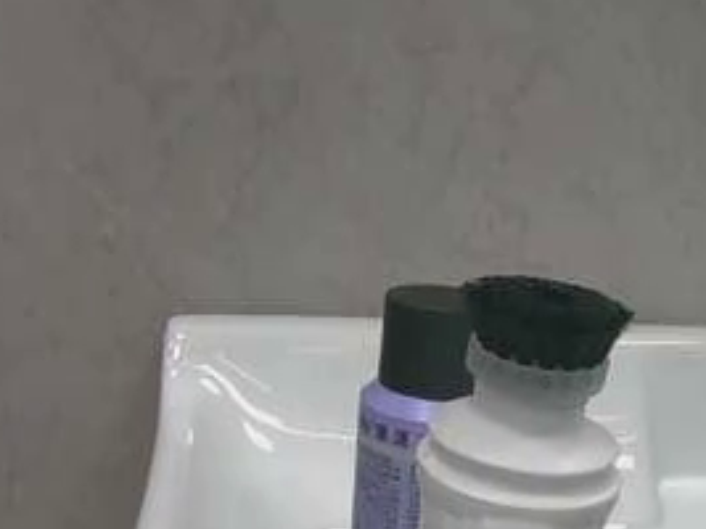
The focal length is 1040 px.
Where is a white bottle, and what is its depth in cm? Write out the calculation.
Pixel: (503, 522)
Edge pixels: (418, 484), (615, 503)
Size in pixels = sqrt((615 - 418)^2 + (503 - 484)^2) = 198 px
Actual size: about 3.6 cm
Depth = focal length * actual size / size in pixels = 1040 * 3.6 / 198 = 18.9 cm
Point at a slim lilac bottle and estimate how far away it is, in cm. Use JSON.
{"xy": [387, 522], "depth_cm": 29.2}
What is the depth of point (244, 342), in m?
0.42
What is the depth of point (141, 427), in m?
0.45
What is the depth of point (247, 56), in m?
0.41
